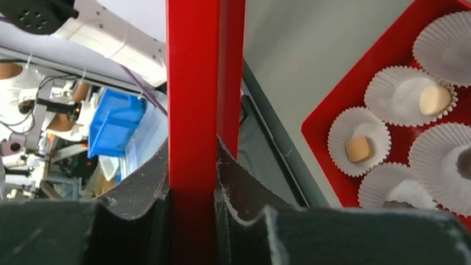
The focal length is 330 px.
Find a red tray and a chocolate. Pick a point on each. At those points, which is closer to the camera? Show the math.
Red tray: at (392, 49), depth ≈ 34.1 cm
Chocolate: at (466, 158), depth ≈ 28.0 cm
Depths: 28.0 < 34.1
Closer to the camera: chocolate
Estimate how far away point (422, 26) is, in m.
0.327
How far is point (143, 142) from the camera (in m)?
1.010
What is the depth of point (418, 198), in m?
0.306
